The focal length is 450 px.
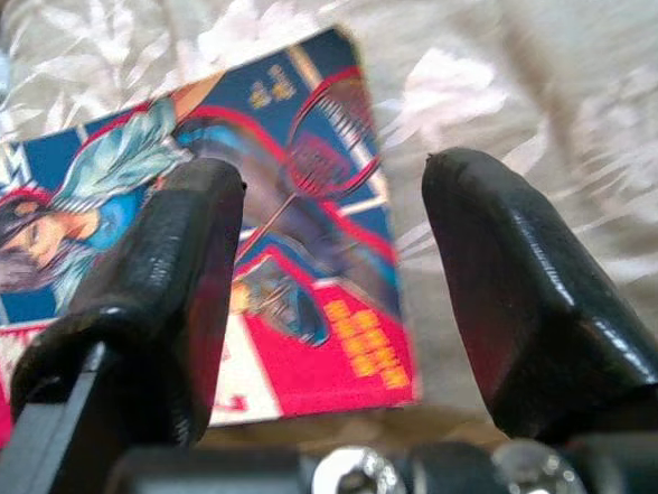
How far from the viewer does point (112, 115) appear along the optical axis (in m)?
0.210

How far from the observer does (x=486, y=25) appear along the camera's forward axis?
186mm

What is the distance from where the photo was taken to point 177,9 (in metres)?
0.237

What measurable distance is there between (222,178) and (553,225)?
0.187ft

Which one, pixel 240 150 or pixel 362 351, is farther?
pixel 240 150

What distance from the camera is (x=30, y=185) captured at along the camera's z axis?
0.213 meters

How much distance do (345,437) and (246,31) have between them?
19.3cm

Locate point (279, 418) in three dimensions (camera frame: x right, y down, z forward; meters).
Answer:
(-0.019, 0.066, 0.172)

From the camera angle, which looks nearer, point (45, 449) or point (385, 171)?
point (45, 449)

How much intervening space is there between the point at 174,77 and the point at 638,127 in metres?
0.207

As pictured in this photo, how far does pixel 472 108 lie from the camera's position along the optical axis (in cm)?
17.8

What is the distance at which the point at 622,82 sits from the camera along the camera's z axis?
164mm

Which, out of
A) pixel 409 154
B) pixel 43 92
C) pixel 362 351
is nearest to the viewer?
pixel 362 351

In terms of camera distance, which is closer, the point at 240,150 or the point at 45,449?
the point at 45,449

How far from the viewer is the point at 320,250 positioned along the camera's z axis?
0.543 ft

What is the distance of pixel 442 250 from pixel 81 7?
0.273 metres

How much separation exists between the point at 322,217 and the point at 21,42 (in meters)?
0.234

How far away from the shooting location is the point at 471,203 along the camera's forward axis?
7.5cm

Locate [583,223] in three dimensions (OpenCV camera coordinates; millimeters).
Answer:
(90, -8, 157)

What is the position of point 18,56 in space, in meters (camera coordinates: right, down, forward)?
(-0.184, -0.113, 0.261)

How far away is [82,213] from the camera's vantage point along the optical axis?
7.94 inches

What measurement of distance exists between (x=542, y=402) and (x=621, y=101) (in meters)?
0.147

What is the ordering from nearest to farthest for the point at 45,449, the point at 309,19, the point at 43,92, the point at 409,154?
the point at 45,449, the point at 409,154, the point at 309,19, the point at 43,92
